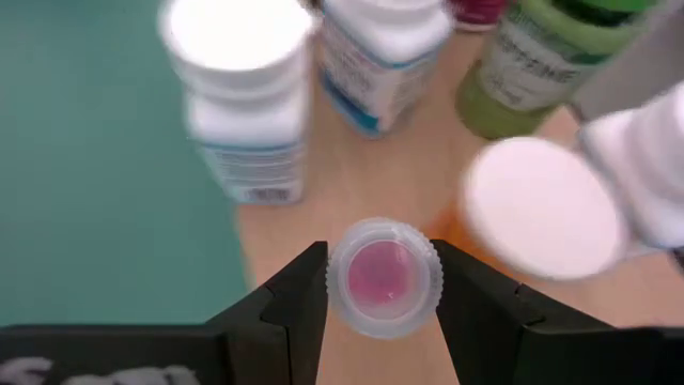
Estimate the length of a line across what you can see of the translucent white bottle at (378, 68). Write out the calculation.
Real size ≈ 5.0 cm
Endpoints: (323, 68), (432, 68)
Size in pixels = 432 - 323 = 109 px
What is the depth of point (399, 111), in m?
0.165
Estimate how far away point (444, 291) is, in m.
0.091
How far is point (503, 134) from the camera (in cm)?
18.1
